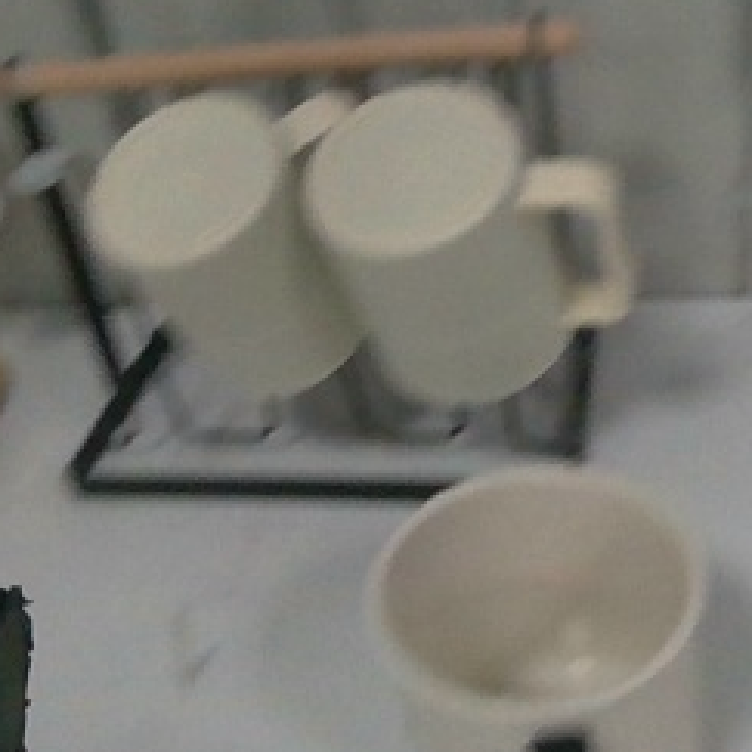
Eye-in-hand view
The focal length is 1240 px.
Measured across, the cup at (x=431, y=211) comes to 94 mm.
